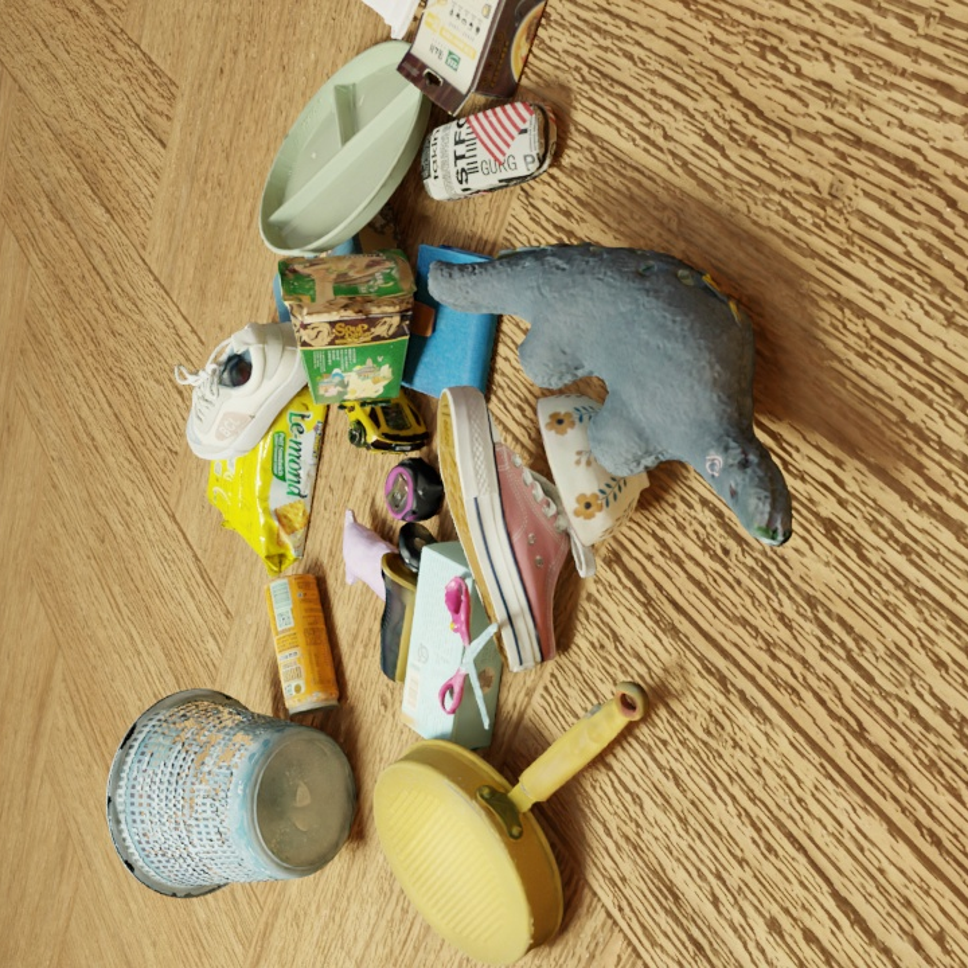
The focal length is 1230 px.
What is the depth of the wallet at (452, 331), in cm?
109.2
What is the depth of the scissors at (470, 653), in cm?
100.5
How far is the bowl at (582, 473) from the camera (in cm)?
89.8
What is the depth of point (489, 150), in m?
1.001
